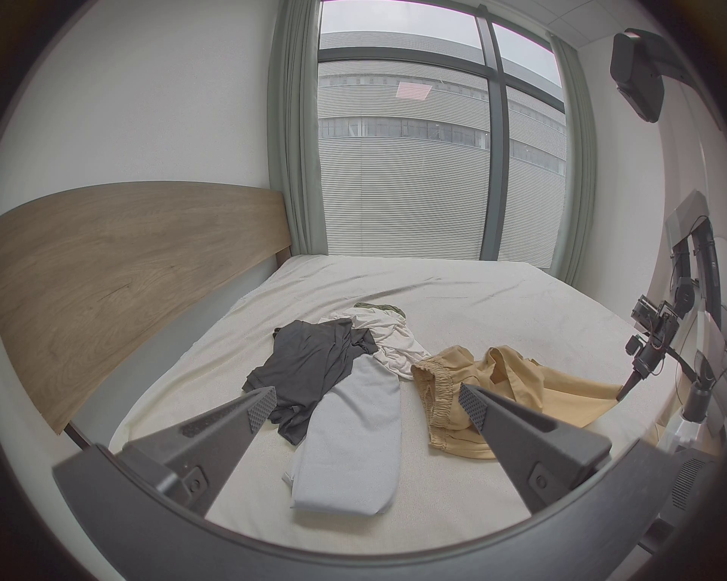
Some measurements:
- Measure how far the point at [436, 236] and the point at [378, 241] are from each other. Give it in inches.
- My estimate is 19.1 inches.
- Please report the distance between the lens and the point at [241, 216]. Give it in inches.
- It's roughly 31.1 inches from the lens.
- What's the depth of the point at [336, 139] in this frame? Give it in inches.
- Roughly 48.4 inches.
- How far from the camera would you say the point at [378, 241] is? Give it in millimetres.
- 1521 millimetres, roughly.
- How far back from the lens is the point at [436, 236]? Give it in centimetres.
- 151.5 centimetres from the camera.
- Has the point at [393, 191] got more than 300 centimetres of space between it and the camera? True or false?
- false
